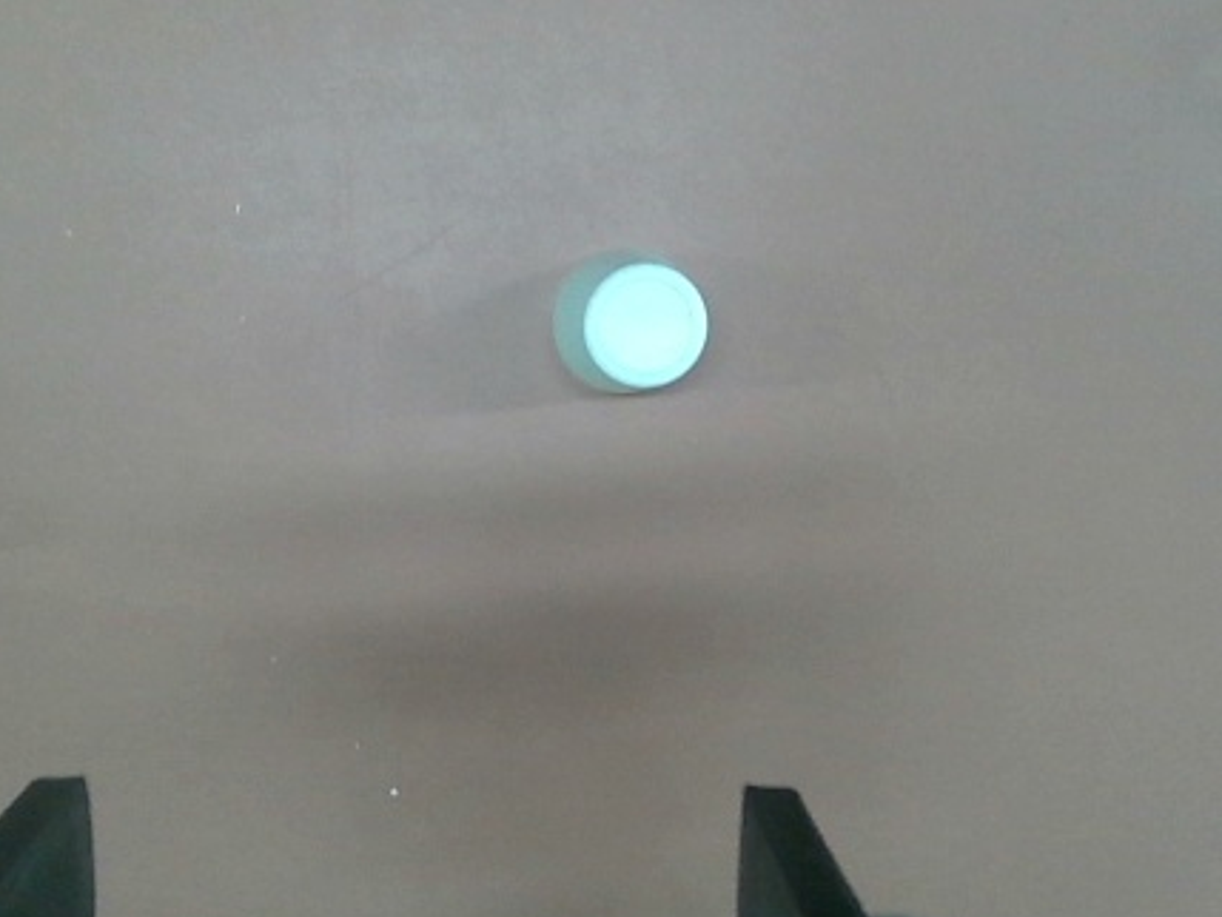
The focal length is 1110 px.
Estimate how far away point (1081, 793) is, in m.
0.610
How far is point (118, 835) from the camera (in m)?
0.605
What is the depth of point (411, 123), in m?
0.567
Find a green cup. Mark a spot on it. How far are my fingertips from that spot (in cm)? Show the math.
Where the fingertips would meet: pixel (427, 812), depth ≈ 16.4 cm
Green cup: pixel (630, 326), depth ≈ 50.0 cm
Forward = object depth − fingertip depth = 50.0 − 16.4 = 33.6 cm
Right of the fingertips ≈ 7.0 cm
Down from the fingertips ≈ -9.8 cm
Distance = √(forward² + right² + down²) = √(33.6² + 7.0² + (-9.8)²) = 35.7 cm
